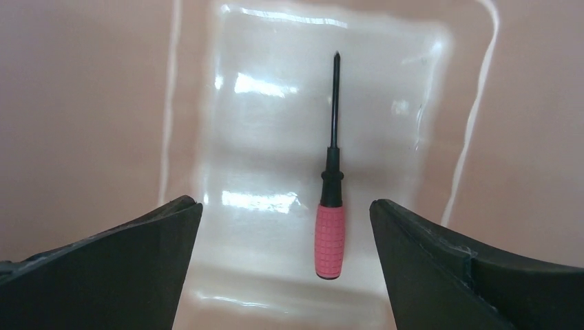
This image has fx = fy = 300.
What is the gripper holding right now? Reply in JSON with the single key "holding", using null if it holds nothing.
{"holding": null}
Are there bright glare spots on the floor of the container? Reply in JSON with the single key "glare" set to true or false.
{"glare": true}
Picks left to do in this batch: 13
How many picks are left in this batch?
There are 13 picks left in this batch.
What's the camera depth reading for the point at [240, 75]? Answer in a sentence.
The camera sees the point at [240, 75] at a depth of 0.209 m.
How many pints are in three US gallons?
There are 24 pints in three US gallons.
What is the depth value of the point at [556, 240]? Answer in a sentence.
The photo places the point at [556, 240] at a depth of 0.228 m.
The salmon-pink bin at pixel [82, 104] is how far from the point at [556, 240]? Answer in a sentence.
The distance of the point at [556, 240] from the salmon-pink bin at pixel [82, 104] is about 0.376 m.
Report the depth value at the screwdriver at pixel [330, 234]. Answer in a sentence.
From the viewpoint of this photo, the screwdriver at pixel [330, 234] is 0.216 m away.
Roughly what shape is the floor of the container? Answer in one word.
Rectangular
